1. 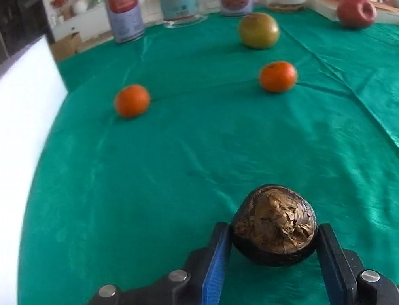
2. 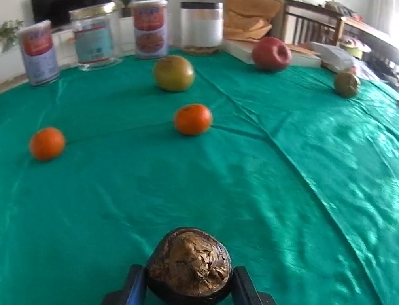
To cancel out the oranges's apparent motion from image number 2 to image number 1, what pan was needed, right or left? Right
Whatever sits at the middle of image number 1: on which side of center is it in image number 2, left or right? Left
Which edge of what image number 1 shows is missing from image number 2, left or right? Left
